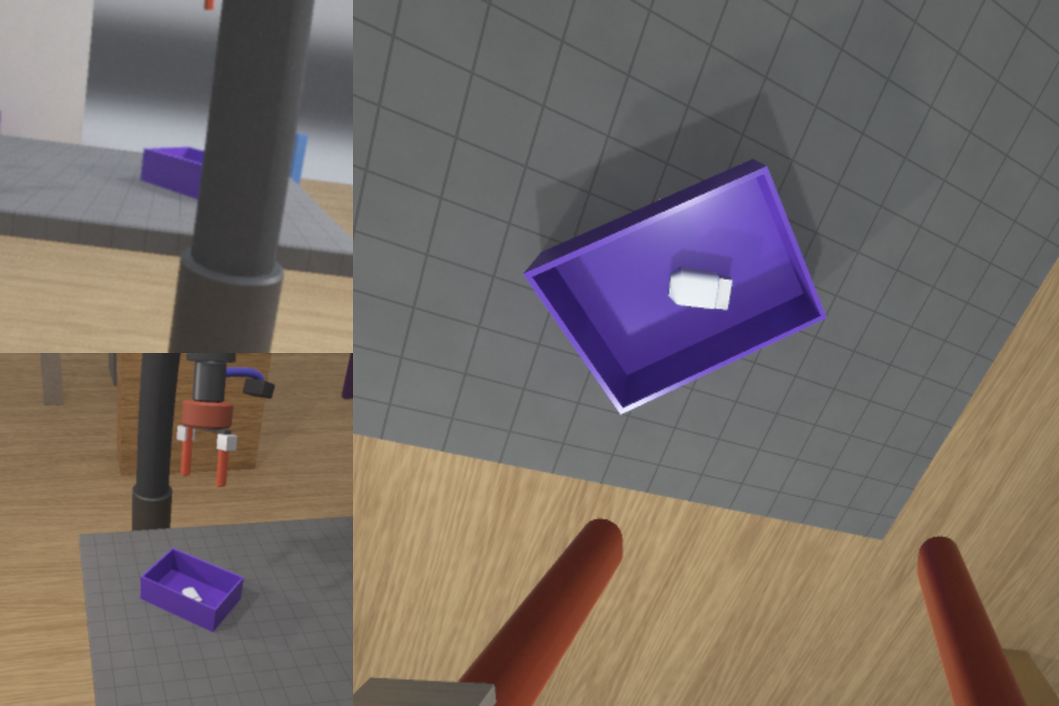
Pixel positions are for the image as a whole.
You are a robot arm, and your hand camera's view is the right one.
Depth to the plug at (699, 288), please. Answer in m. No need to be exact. 0.36 metres
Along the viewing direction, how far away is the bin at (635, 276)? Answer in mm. 369 millimetres
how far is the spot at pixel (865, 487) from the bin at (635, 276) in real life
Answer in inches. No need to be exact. 11 inches
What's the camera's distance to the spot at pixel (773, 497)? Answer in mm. 463 millimetres
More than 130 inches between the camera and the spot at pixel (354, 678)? no
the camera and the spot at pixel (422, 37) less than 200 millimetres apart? no
